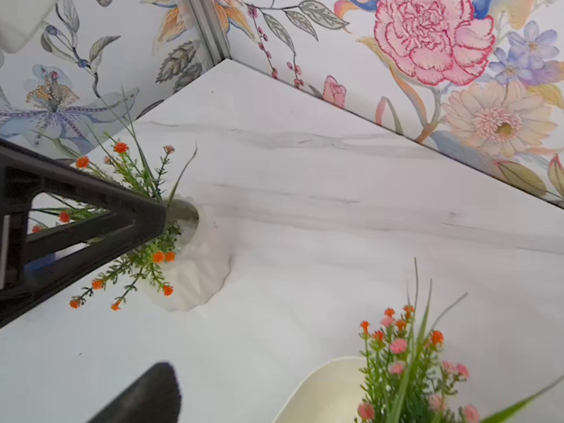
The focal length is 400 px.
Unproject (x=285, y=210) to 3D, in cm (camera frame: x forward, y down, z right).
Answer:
(52.1, -0.3, 0.9)

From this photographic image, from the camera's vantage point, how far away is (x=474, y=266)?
410 millimetres

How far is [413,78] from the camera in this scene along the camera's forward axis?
481 mm

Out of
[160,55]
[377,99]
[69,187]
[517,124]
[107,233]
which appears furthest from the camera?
[160,55]

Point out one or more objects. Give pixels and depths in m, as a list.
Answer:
- tray (299, 420): 0.342 m

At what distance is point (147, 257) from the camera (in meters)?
0.37

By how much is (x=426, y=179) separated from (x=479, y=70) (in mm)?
147

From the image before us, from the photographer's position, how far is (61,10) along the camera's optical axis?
1.956ft

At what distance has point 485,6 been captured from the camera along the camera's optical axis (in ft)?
1.15

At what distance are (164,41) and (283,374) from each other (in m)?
0.55

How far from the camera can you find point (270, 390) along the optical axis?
0.40 meters

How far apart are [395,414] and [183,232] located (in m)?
0.28

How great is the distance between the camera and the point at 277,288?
0.46 metres

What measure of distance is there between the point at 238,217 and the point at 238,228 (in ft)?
0.05

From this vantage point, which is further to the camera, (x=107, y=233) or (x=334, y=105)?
(x=334, y=105)

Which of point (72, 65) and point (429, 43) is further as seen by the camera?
point (72, 65)

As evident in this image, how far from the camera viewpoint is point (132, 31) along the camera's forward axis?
0.67 m

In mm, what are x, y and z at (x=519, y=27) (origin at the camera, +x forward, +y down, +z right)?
(337, -169, 233)
